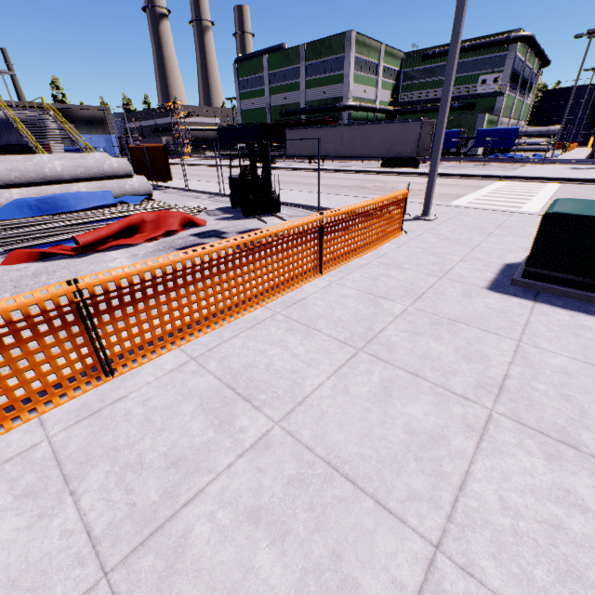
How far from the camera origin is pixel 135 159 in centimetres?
1809

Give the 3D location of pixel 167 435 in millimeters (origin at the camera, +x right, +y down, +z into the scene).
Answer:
(-1005, 1070, 2305)

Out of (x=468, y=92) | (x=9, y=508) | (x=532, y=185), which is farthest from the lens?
(x=468, y=92)

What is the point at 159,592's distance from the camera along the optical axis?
1.49m

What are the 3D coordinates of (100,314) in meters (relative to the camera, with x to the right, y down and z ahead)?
(-1.77, 0.15, 2.68)

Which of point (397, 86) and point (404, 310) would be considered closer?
point (404, 310)

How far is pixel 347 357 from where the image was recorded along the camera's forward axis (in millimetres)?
3094

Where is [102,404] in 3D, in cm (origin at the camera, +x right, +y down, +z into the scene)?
(-170, 94, 260)

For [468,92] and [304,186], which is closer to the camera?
[304,186]

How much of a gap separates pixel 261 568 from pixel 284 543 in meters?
0.16

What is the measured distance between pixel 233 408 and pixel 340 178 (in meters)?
20.9

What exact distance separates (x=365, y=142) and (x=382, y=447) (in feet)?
96.5

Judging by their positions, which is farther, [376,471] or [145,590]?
[376,471]

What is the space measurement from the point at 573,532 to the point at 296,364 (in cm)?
216

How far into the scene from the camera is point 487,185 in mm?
16266

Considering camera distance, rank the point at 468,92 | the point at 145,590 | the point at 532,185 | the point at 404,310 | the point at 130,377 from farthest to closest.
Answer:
the point at 468,92, the point at 532,185, the point at 404,310, the point at 130,377, the point at 145,590

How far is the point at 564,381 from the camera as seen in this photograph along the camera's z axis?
8.91 feet

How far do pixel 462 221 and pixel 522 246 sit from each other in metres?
2.24

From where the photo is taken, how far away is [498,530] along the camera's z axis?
66.8 inches

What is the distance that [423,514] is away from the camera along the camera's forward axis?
5.83 feet

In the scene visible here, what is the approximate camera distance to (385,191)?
15008 millimetres

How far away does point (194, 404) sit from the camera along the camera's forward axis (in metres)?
2.57

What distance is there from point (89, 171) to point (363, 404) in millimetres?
14196
